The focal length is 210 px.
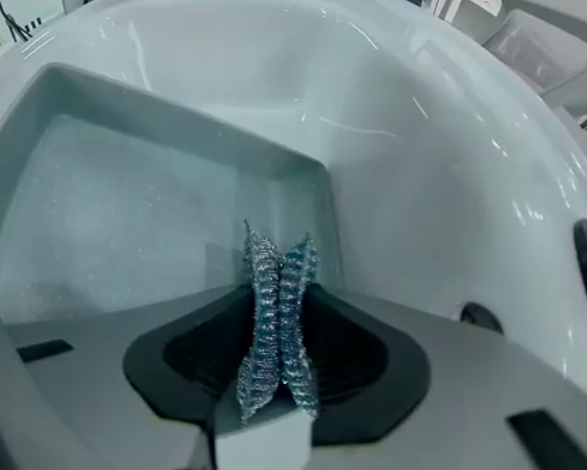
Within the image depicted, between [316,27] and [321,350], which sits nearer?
[321,350]

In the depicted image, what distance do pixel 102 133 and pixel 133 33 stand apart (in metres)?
0.125

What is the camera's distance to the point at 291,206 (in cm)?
16.9

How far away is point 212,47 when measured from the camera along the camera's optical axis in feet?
0.456

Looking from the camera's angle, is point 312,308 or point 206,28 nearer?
point 312,308

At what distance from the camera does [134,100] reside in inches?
3.24

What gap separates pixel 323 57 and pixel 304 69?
0.023 meters

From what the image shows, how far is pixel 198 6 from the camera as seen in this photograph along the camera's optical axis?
0.110 meters

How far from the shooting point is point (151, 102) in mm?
87

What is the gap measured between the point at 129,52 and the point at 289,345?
0.255m

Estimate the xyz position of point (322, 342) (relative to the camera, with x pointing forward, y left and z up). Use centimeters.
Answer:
(9.4, -1.3, -4.8)

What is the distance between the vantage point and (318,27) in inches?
5.34

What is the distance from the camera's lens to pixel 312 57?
0.156m

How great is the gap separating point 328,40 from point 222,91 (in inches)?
4.46

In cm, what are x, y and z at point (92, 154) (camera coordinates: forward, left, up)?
(8.5, 11.3, 3.9)

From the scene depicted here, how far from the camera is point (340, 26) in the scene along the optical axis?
0.129 metres

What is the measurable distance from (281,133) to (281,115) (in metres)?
0.025

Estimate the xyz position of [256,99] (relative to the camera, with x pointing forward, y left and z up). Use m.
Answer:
(0.181, 0.037, 0.133)

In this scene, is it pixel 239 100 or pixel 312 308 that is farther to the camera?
pixel 239 100

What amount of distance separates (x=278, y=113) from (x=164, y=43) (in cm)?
13.2

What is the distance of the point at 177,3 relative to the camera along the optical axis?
0.104 m
